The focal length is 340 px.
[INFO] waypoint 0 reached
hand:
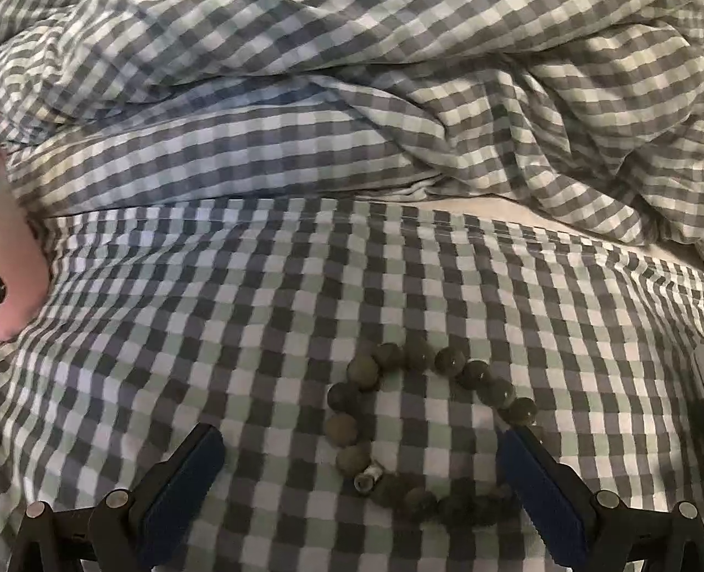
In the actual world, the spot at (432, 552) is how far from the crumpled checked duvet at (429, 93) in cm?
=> 22.1 cm or so.
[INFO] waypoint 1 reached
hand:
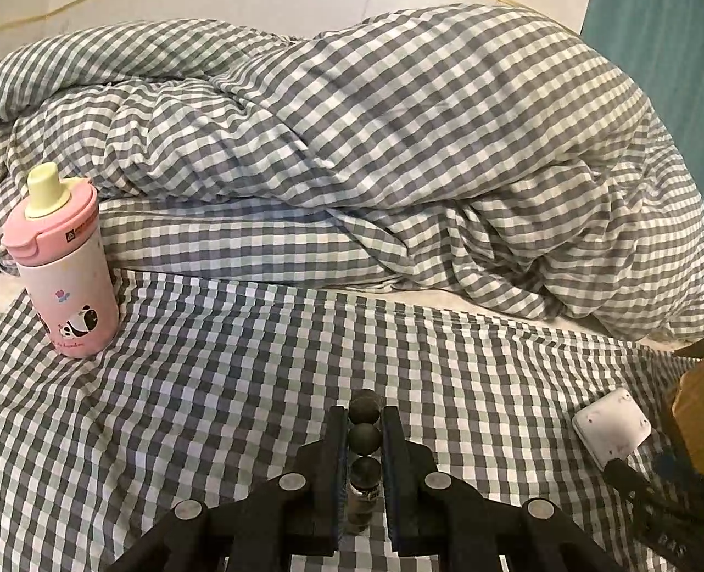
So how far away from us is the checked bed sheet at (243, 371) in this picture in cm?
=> Approximately 23.8 cm.
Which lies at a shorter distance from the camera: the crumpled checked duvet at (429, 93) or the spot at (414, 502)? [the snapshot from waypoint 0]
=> The spot at (414, 502), I think.
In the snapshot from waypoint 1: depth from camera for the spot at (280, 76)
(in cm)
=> The spot at (280, 76) sits about 23.1 cm away.
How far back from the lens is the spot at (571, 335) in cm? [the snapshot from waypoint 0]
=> I'd estimate 13.8 cm.
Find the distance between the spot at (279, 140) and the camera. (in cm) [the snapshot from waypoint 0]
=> Around 17.9 cm.
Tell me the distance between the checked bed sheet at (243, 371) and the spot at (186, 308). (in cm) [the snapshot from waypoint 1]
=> About 9.4 cm.
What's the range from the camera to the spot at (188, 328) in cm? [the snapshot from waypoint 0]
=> Approximately 13.5 cm.
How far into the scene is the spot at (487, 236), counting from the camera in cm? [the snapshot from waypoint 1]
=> Somewhere near 33.0 cm.
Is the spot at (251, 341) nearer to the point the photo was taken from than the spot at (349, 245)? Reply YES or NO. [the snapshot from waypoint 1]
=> YES.
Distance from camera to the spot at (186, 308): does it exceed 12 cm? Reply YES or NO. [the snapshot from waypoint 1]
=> YES.
